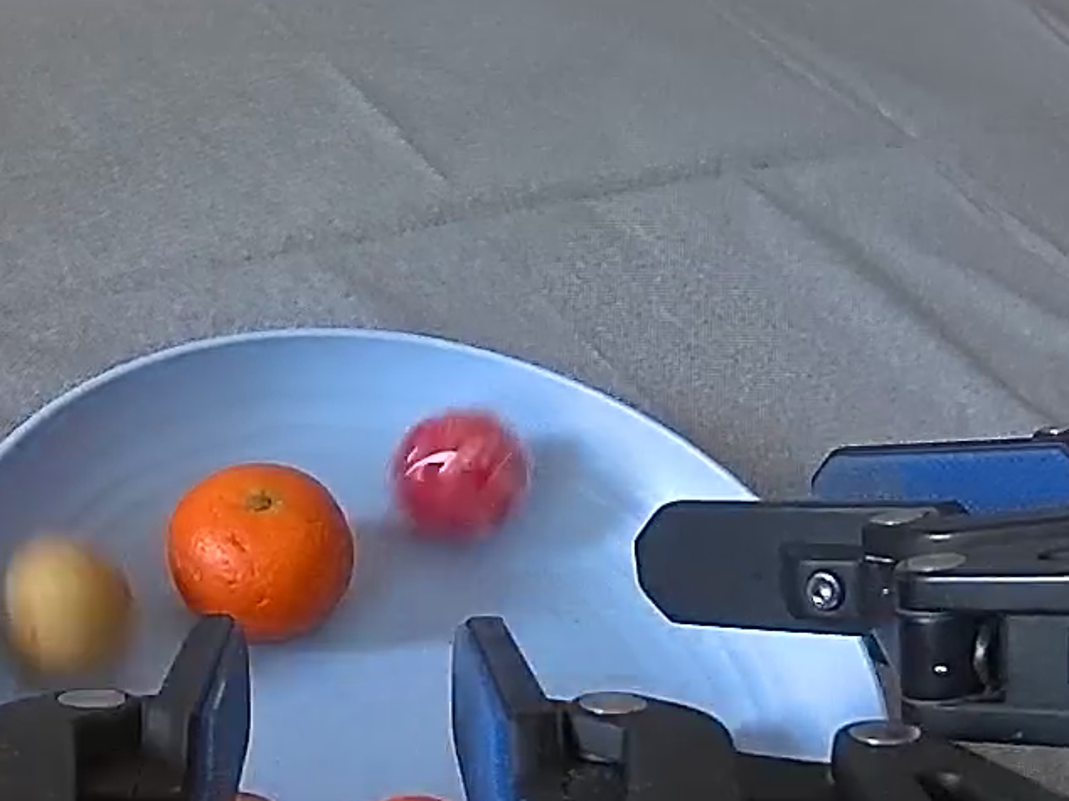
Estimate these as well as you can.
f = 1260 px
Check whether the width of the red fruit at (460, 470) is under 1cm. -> no
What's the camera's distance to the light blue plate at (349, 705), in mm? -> 251mm
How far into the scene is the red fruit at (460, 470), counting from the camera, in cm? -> 27.9cm
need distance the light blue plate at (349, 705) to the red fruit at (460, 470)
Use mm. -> 60mm
